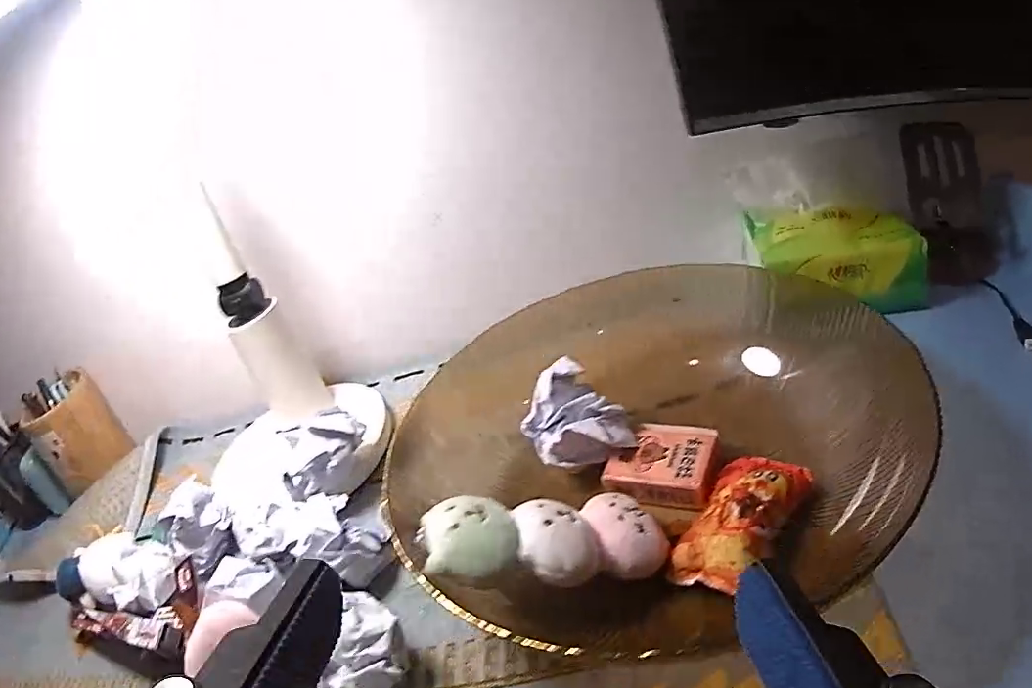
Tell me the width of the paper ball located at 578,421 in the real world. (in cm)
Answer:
That'd be about 5.6 cm.
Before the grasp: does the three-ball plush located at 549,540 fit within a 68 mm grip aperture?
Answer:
Yep.
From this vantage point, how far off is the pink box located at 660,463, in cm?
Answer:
That's 31.7 cm.
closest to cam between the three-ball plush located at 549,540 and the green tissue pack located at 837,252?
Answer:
The three-ball plush.
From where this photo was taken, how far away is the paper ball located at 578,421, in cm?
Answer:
I'd say 32.7 cm.
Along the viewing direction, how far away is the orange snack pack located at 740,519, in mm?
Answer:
The camera is 267 mm from the orange snack pack located at 740,519.
